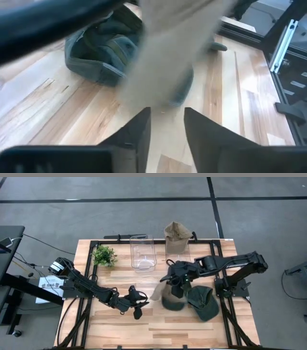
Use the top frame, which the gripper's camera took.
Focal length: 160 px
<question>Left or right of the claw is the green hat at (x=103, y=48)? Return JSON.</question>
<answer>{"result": "left"}</answer>
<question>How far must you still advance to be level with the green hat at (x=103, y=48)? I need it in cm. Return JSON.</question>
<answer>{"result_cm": 20}</answer>
